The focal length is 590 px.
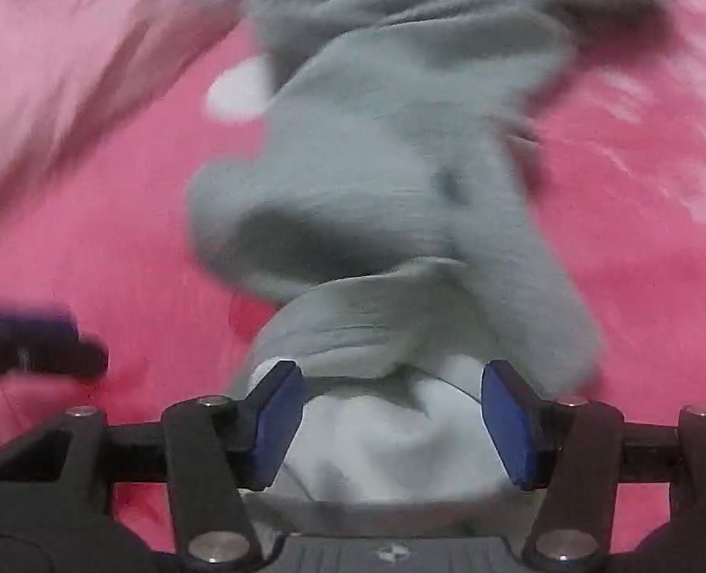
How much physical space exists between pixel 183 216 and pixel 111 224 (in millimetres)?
61

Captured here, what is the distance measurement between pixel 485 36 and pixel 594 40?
0.102 m

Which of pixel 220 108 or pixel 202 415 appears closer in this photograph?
pixel 202 415

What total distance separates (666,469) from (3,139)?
52.4 cm

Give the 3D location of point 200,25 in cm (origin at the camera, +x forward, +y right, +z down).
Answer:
(56.3, -16.2, -26.6)

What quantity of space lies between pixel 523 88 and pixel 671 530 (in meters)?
0.358

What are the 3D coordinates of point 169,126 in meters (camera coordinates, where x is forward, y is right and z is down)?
(0.484, -0.159, -0.134)

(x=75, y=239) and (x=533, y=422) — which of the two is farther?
(x=75, y=239)

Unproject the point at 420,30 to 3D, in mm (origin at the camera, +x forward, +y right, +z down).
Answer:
(378, 45, -173)

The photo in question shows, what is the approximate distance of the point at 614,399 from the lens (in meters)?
0.229

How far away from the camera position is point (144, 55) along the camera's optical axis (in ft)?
1.699

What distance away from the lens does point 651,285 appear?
0.260 m

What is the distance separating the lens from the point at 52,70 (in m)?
0.472

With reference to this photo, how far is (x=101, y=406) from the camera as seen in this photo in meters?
0.301

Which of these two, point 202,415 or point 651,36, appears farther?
point 651,36

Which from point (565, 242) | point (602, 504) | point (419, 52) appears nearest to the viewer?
point (602, 504)

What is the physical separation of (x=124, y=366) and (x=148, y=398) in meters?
0.032

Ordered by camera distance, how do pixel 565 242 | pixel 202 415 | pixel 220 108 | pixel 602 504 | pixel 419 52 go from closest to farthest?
pixel 602 504 < pixel 202 415 < pixel 565 242 < pixel 419 52 < pixel 220 108

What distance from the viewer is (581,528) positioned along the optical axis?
6.2 cm

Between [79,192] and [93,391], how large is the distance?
20.9 centimetres

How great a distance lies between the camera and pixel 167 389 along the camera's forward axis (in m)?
0.300

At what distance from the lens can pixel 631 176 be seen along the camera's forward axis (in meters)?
0.311

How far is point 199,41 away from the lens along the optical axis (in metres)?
0.568
